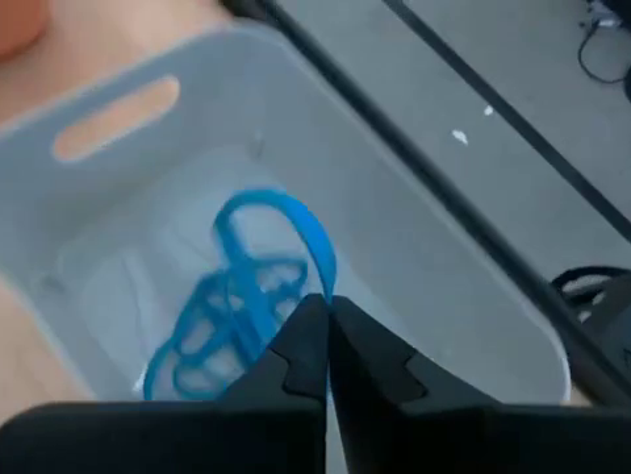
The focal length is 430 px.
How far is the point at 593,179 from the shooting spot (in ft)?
4.96

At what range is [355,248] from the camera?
223mm

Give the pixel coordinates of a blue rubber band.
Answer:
(287, 237)

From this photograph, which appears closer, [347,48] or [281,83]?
[281,83]

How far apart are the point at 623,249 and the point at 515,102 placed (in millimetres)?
605

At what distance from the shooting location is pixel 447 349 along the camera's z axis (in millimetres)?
206

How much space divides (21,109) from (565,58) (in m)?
1.96

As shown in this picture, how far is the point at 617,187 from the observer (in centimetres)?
152.5

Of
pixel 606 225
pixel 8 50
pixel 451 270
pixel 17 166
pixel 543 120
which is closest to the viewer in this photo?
pixel 17 166

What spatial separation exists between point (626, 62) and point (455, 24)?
737 millimetres

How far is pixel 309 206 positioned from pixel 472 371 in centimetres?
11.4

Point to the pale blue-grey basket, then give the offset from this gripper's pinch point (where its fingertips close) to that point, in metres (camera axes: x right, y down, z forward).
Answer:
(38,184), offset (-0.115, -0.040, 0.055)

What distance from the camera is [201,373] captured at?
19.8cm

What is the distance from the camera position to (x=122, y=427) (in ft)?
0.11

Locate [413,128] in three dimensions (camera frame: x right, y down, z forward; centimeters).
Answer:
(31.4, -35.1, 140.6)

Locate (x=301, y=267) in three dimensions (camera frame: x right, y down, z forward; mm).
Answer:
(-8, 16, 227)

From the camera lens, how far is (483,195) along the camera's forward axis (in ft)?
4.51

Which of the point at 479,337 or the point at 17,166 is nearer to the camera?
the point at 17,166

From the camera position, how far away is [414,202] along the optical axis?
0.565 feet
